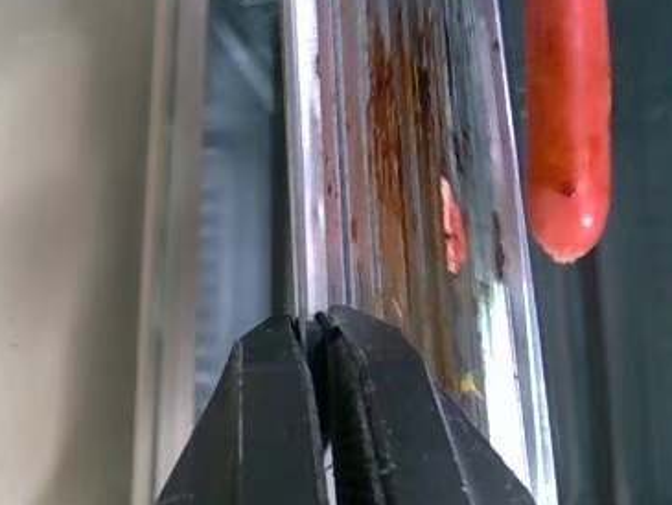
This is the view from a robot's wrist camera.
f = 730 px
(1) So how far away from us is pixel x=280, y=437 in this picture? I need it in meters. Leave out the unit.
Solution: 0.067
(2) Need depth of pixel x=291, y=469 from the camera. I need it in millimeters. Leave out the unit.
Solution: 64
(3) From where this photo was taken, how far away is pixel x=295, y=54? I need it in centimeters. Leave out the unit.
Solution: 10.9
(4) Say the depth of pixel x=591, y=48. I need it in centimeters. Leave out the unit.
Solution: 13.4
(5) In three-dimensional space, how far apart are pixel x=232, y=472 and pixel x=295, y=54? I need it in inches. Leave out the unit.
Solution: 2.6
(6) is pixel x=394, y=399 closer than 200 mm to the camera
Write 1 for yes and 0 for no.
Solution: 1
